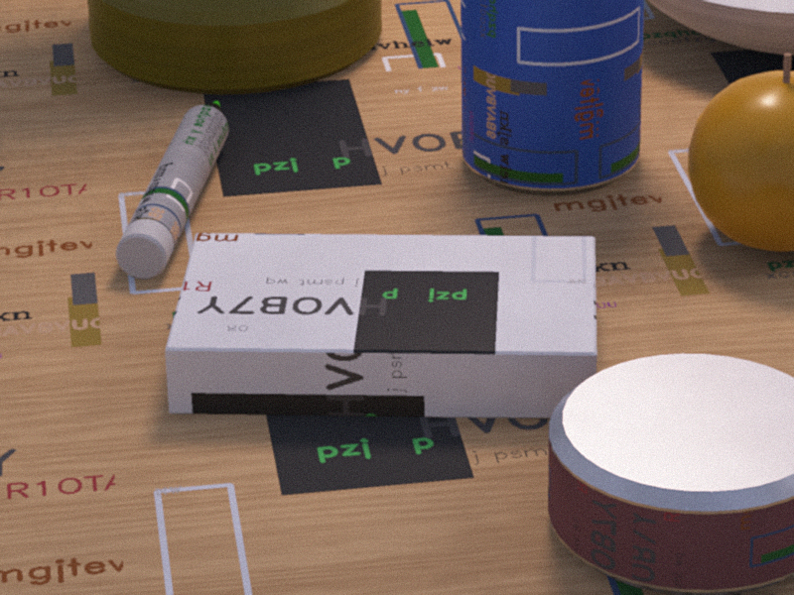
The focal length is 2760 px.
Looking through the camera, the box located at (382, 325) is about eight hundred seventy millimetres away.
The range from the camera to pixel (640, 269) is nine hundred fifty-two millimetres.
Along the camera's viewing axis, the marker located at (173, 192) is nine hundred seventy-three millimetres out.
